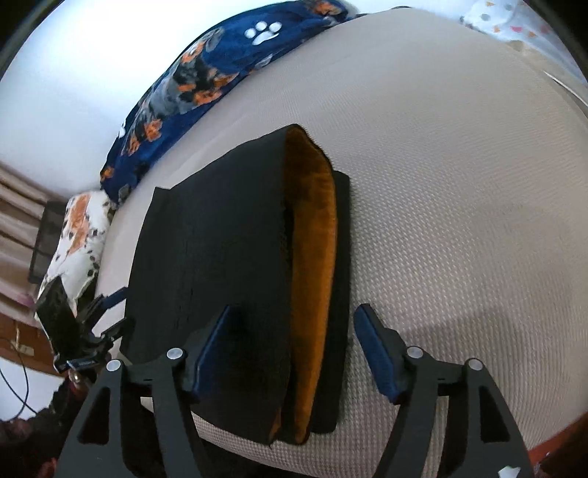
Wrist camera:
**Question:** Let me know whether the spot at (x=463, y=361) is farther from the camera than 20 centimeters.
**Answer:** No

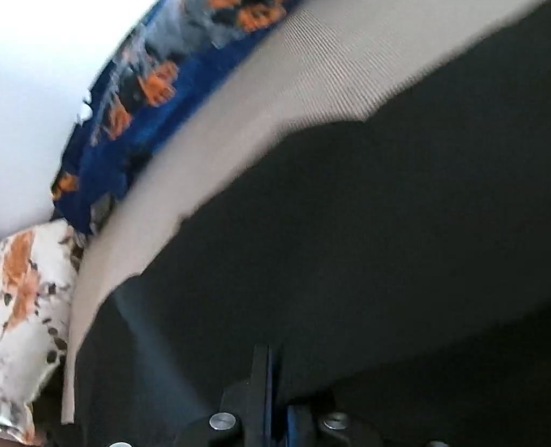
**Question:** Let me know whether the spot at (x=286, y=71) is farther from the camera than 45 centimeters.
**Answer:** No

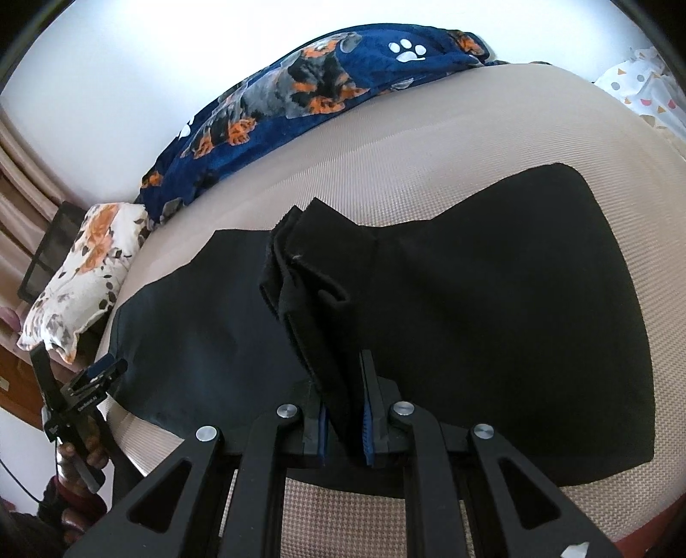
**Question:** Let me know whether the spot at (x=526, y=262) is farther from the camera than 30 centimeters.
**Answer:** No

